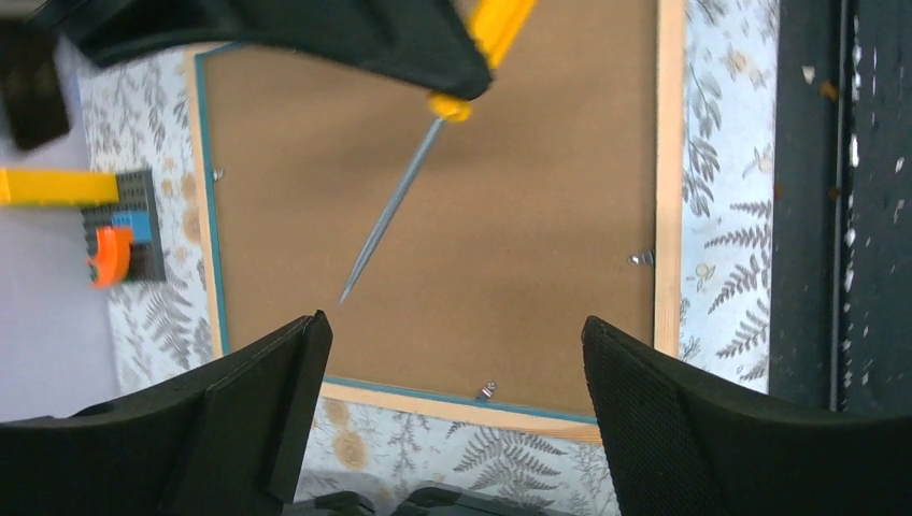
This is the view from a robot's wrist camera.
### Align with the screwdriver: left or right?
Right

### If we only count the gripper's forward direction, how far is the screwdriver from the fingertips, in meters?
Approx. 0.082 metres

